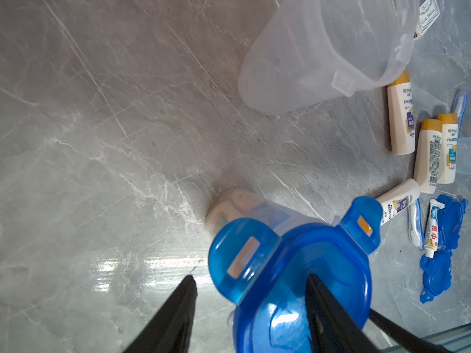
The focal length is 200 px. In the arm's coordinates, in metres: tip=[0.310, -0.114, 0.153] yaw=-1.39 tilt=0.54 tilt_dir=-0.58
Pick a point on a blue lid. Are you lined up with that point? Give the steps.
Blue lid: pixel (336, 259)
Where the gripper would land: (251, 285)
Offset right in the image ≈ 0.044 m
Offset up in the image ≈ 0.007 m
Image right, in the arm's axes = (cos(yaw), sin(yaw)) = (cos(-1.39), sin(-1.39)) = (0.180, -0.984)
Image up, in the arm's axes = (-sin(yaw), cos(yaw)) = (0.984, 0.180)
Move = offset right * image right + offset up * image up = 0.044 * (0.180, -0.984) + 0.007 * (0.984, 0.180) = (0.015, -0.042) m
Goal = tip + move = (0.310, -0.114) + (0.015, -0.042) = (0.325, -0.156) m
Distance to move = sqrt(0.015^2 + (-0.042)^2) = 0.045 m
Lined up (within 0.02 m)? 0.045 >= 0.02, so no
